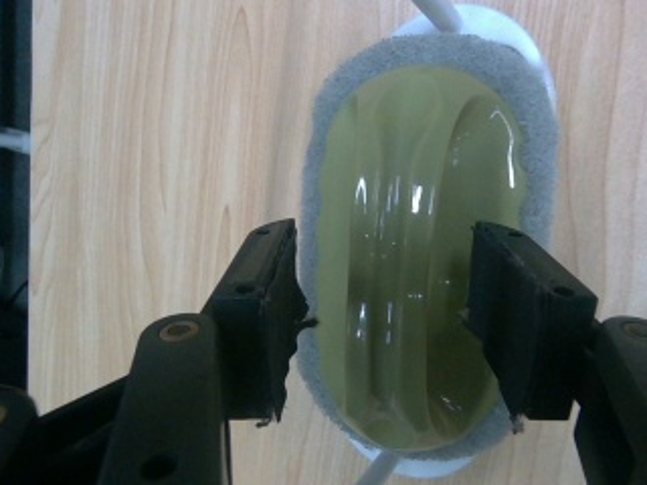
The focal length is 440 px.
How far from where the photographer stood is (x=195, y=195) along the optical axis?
0.249 meters

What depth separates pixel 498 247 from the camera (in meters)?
0.090

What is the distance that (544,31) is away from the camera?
5.99 inches

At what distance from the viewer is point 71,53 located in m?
0.295

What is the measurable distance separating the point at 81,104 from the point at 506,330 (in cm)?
30.6

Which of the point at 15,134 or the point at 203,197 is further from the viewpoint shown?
the point at 15,134

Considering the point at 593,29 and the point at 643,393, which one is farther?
the point at 593,29

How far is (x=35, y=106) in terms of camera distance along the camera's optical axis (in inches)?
12.64

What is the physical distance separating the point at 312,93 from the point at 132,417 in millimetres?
176

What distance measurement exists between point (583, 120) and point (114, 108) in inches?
10.22

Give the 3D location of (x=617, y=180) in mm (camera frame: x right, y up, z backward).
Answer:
(101, 21, -145)

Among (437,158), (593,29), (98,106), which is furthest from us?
(98,106)

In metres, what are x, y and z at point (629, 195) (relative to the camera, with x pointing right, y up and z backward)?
(0.104, 0.016, -0.144)

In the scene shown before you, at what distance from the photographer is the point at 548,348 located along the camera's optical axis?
0.237 ft

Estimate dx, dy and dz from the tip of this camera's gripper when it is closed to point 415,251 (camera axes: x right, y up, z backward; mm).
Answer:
(7, 5, 9)

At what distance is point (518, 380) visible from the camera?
0.078m

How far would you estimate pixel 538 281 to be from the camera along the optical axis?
0.243ft

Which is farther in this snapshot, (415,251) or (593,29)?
(593,29)

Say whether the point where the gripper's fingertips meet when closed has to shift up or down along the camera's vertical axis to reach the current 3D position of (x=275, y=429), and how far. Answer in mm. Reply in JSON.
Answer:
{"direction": "down", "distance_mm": 94}

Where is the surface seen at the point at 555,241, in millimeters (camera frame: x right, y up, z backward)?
(85, 0, -158)

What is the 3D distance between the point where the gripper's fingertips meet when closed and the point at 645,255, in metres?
0.100

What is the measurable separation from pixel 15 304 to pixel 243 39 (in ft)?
4.977

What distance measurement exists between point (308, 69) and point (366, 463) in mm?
190

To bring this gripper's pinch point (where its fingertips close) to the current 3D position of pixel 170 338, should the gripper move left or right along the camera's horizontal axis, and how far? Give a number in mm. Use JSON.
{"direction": "left", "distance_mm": 39}

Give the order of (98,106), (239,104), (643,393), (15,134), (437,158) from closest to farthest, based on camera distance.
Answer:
(643,393), (437,158), (239,104), (98,106), (15,134)

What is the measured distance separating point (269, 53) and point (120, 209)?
143mm

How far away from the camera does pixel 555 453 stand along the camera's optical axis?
16.5 cm
